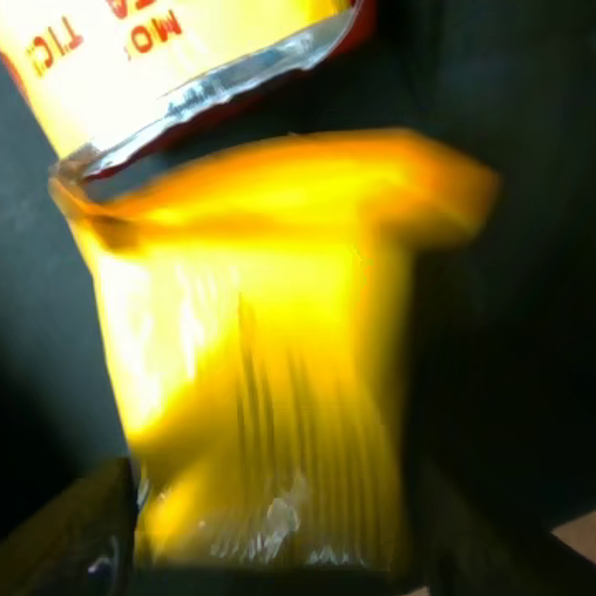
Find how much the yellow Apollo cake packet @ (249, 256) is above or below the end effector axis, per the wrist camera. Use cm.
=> up by 4.4 centimeters
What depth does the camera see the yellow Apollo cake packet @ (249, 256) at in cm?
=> 7.9 centimeters
